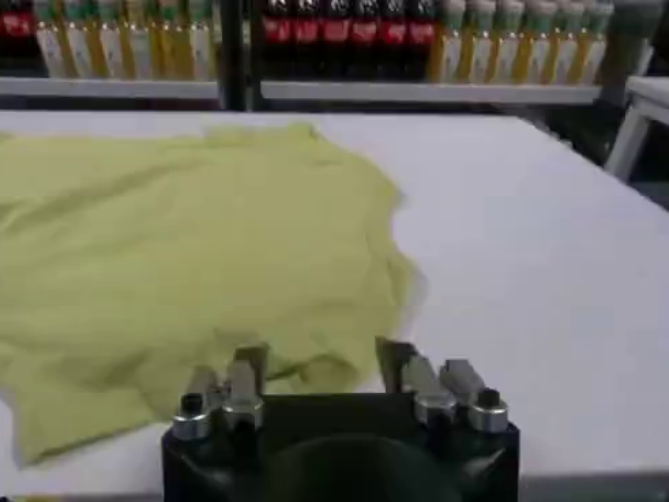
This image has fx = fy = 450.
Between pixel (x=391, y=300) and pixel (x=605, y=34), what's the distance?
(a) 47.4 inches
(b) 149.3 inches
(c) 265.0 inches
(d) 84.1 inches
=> (a)
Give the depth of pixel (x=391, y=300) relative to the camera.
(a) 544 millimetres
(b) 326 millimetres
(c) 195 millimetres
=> (b)
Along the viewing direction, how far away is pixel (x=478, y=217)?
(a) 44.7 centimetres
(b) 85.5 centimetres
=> (a)
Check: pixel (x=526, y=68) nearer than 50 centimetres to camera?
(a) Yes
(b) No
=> (b)
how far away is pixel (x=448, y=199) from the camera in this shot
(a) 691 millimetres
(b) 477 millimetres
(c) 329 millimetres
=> (b)
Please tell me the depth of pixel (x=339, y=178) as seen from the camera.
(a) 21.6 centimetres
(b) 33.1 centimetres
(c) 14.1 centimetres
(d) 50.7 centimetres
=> (d)
